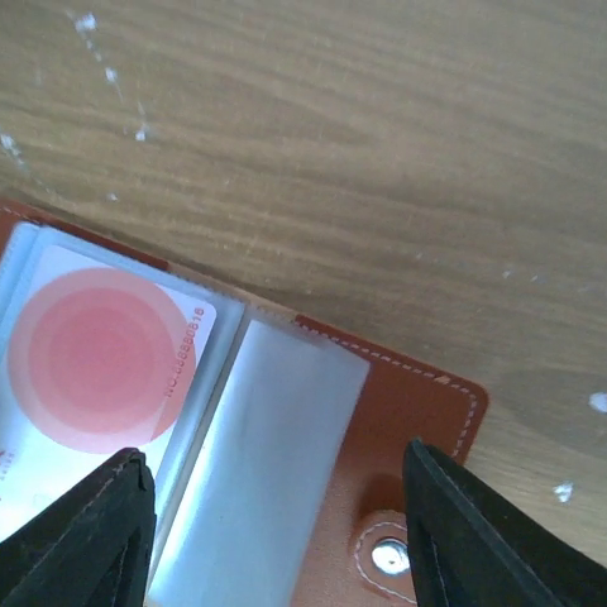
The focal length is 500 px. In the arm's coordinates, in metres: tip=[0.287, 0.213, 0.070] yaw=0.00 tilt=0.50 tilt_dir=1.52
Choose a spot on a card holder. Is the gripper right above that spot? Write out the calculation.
Card holder: pixel (326, 407)
Where the gripper would land: (274, 428)
Offset right in the picture ≈ 0.015 m
Offset up in the picture ≈ 0.005 m
Picture right, in the arm's axes = (cos(yaw), sin(yaw)) = (cos(0.00), sin(0.00)) = (1.000, 0.000)
Picture up, in the arm's axes = (-sin(yaw), cos(yaw)) = (0.000, 1.000)
Move = offset right × picture right + offset up × picture up = 0.015 × (1.000, 0.000) + 0.005 × (0.000, 1.000) = (0.015, 0.005) m
Goal = tip + move = (0.287, 0.213) + (0.015, 0.005) = (0.302, 0.218) m
Length of the move = √(0.015² + 0.005²) = 0.016 m
Lined up (within 0.02 m)? 0.016 < 0.02, so yes
